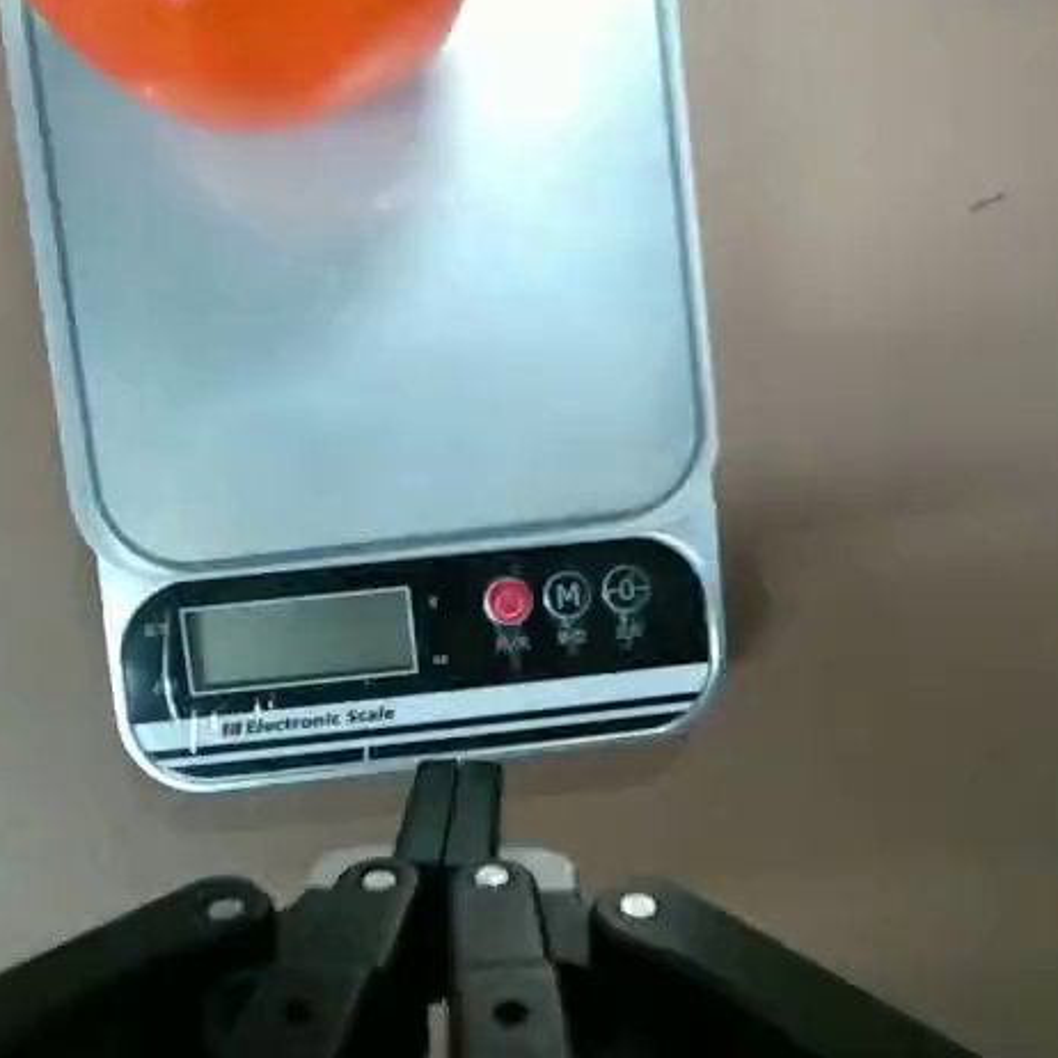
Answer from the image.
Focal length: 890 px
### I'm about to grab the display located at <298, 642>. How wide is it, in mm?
about 21 mm

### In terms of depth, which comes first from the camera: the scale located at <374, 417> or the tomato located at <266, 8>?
the tomato

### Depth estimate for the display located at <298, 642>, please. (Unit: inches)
about 8.4 in

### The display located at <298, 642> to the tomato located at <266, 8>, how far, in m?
about 0.134 m

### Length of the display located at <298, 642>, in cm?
about 5.4 cm

